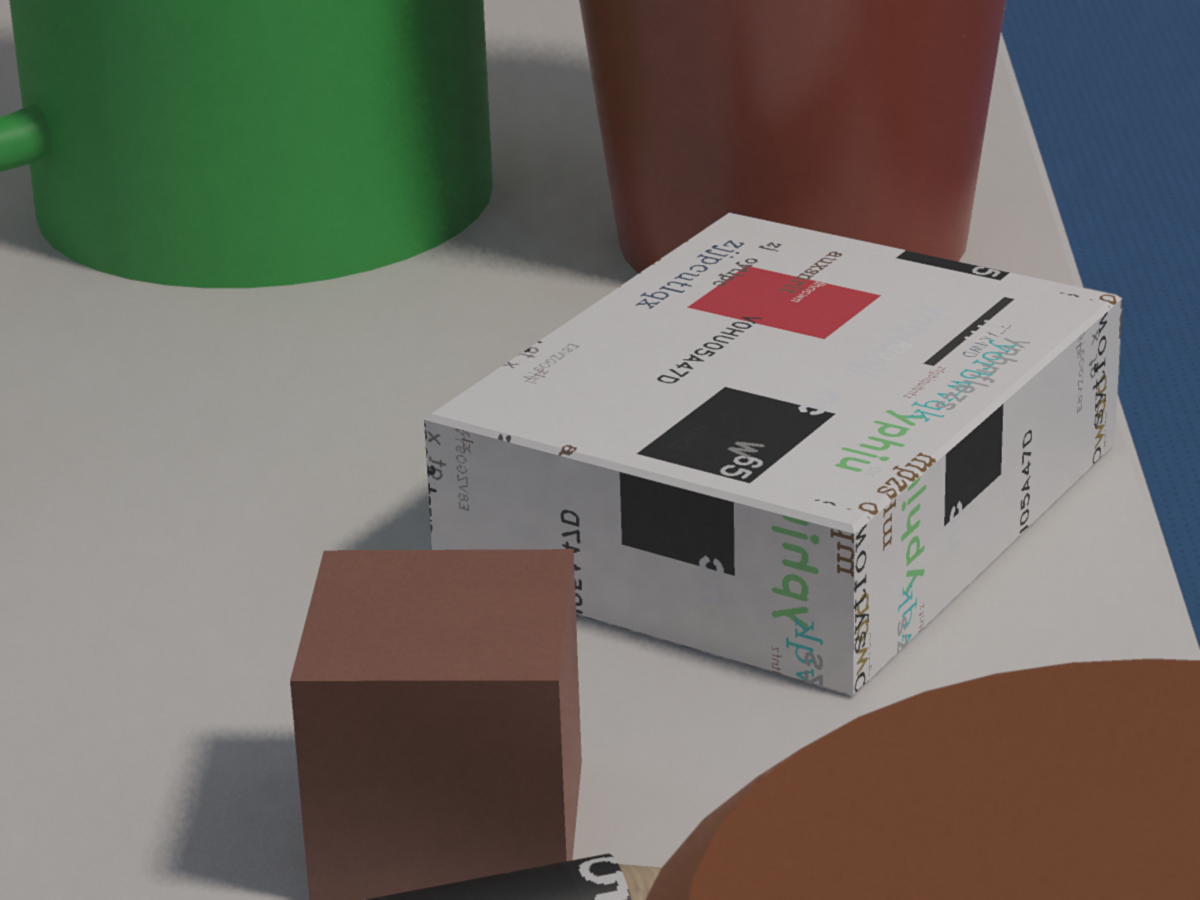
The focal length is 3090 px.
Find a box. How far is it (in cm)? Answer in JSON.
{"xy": [783, 442], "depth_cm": 43.7}
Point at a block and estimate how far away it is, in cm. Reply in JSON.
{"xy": [436, 718], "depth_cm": 37.4}
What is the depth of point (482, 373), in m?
0.523
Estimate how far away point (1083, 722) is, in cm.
21.4
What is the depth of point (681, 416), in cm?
44.5
